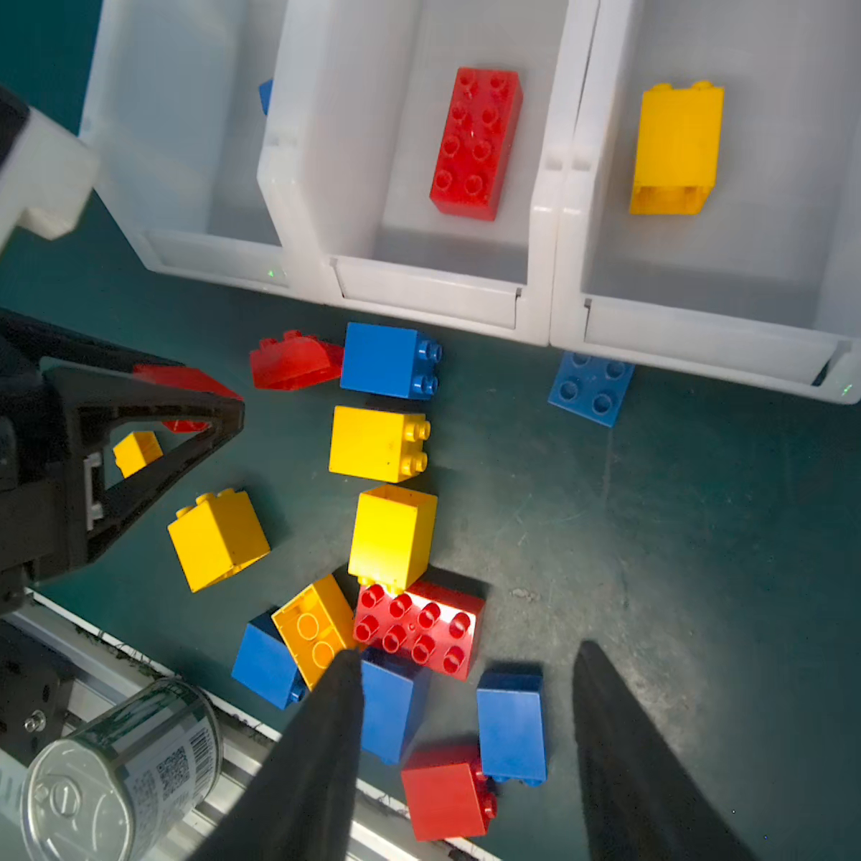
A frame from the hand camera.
**Question:** In a mirror-image copy of the picture, is the small blue square brick at pixel [389, 356] farther right than the yellow lego at pixel [681, 115]?
Options: yes | no
**Answer:** yes

**Question:** Explaining to a person looking back at the camera: is the yellow block at pixel [313, 623] on their right or left relative to the yellow lego at pixel [681, 115]?
Options: right | left
**Answer:** right

